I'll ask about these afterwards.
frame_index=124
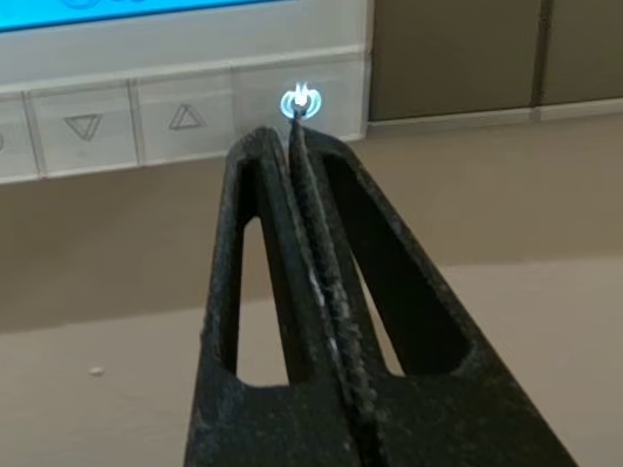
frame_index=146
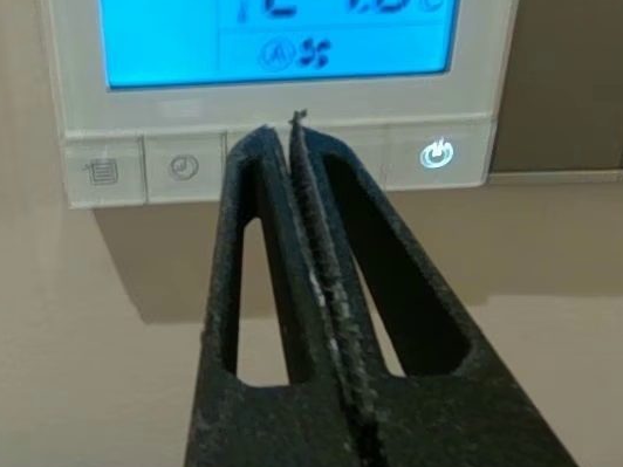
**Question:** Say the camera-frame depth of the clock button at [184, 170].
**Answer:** approx. 147 mm

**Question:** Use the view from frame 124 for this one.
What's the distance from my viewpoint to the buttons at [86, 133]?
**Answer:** approx. 114 mm

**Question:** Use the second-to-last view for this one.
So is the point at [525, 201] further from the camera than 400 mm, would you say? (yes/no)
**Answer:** no

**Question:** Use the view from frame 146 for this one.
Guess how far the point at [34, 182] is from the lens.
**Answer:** approx. 160 mm

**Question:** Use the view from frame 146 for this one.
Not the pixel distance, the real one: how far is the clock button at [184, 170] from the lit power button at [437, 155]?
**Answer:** approx. 51 mm

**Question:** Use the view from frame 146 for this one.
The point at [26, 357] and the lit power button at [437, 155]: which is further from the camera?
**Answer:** the point at [26, 357]

